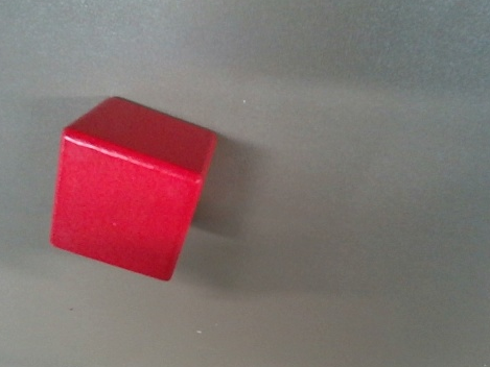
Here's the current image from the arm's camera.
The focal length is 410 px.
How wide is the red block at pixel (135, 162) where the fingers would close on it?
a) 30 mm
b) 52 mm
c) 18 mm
b)
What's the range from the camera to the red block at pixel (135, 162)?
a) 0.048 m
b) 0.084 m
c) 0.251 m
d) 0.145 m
d)
